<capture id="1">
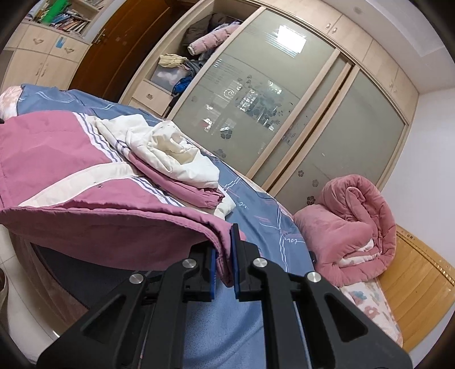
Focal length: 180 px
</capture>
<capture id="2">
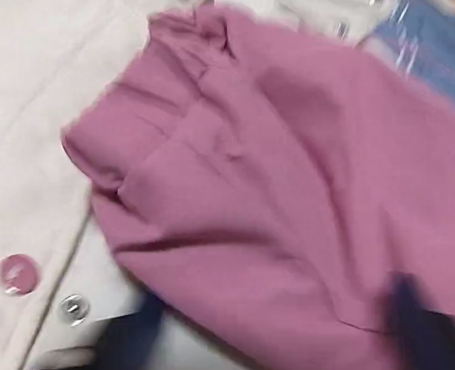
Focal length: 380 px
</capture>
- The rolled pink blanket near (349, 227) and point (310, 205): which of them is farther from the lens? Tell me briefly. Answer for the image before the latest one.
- Point (310, 205) lies farther out.
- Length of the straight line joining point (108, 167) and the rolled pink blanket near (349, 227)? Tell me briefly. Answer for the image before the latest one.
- Around 91.9 centimetres.
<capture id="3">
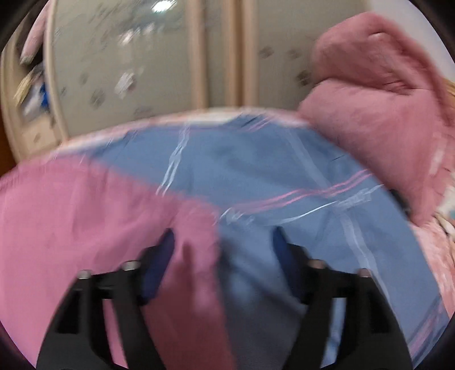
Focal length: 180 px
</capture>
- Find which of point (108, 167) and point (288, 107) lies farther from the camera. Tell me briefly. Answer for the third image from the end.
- Point (288, 107) sits farther back.
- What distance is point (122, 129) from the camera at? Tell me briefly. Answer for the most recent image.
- The depth is 61.6 centimetres.
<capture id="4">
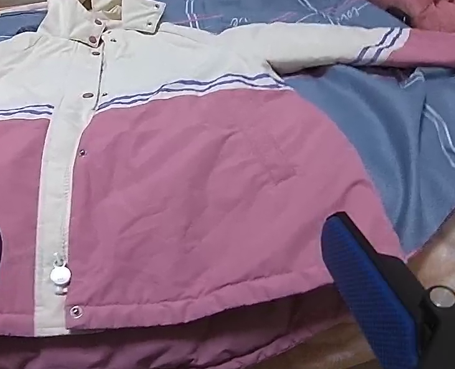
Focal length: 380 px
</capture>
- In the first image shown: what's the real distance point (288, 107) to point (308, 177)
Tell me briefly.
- Best guess: 54.6 centimetres.
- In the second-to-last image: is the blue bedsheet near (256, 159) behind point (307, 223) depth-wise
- Yes.
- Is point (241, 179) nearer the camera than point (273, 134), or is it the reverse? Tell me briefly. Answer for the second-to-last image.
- Point (241, 179) is the nearer one.
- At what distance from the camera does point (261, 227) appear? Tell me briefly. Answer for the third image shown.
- Approximately 24.4 centimetres.
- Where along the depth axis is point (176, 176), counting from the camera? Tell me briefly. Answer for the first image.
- Approximately 38.2 centimetres.
